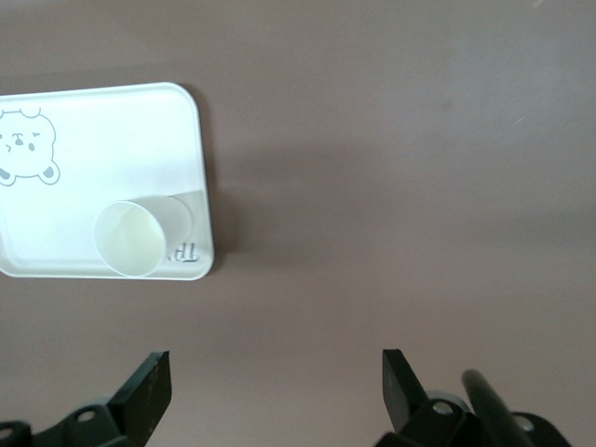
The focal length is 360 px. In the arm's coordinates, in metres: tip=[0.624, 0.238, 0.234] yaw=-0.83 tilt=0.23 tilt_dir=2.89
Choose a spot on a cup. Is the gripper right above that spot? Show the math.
Cup: at (118, 230)
Spot straight below the gripper: (329, 227)
Offset right in the image ≈ -0.213 m
Offset up in the image ≈ 0.006 m
Image right, in the arm's axes = (cos(yaw), sin(yaw)) = (cos(-0.83), sin(-0.83)) = (0.675, -0.738)
Image up, in the arm's axes = (-sin(yaw), cos(yaw)) = (0.738, 0.675)
Move = offset right × image right + offset up × image up = -0.213 × (0.675, -0.738) + 0.006 × (0.738, 0.675) = (-0.139, 0.161) m
New position = tip + move = (0.624, 0.238) + (-0.139, 0.161) = (0.485, 0.399) m
Length of the move = √((-0.139)² + 0.161²) = 0.213 m
Lined up (within 0.02 m)? 0.213 ≥ 0.02, so no
